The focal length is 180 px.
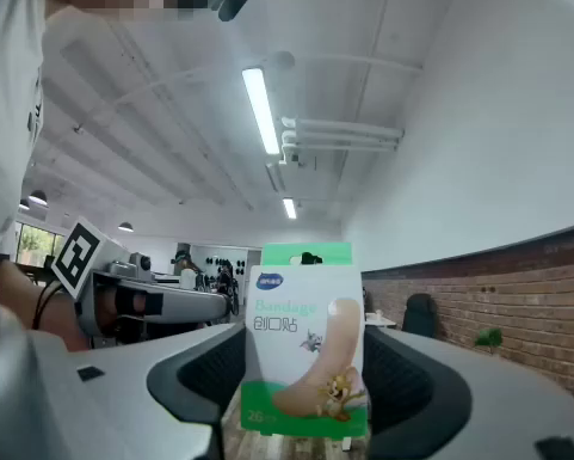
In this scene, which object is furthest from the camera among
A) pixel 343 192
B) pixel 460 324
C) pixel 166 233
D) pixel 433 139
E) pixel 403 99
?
pixel 166 233

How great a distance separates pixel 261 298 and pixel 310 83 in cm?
233.6

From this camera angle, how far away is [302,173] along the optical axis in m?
2.749

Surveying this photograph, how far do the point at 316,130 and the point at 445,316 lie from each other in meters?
2.200

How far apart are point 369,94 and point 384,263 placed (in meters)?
1.998

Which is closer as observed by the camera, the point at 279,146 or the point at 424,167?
the point at 424,167

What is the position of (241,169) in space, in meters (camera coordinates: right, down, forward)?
(-0.989, -1.311, 3.785)

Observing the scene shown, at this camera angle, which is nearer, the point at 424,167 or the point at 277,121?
the point at 424,167

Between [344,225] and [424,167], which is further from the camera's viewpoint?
[344,225]

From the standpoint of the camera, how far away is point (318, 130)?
1.882 metres

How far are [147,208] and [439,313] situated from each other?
867.6cm

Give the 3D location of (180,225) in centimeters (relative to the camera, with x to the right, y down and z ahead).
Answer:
(-390.7, -20.1, 622.7)

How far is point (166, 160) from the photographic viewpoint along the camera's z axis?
3515mm

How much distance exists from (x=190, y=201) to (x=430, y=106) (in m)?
7.035

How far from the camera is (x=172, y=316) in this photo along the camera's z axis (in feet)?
0.436

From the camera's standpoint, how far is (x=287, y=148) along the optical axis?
2.134 metres

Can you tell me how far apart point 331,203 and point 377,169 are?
2.089m

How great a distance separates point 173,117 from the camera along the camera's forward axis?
2.265 m

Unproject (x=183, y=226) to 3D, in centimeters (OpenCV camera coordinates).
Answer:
(-380.0, -15.6, 621.7)

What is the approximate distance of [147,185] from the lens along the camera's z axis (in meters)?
4.806

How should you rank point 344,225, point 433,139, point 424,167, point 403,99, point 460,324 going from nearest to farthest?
point 460,324 < point 433,139 < point 424,167 < point 403,99 < point 344,225

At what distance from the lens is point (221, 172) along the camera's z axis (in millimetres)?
3800

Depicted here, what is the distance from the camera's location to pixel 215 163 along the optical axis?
3467 millimetres
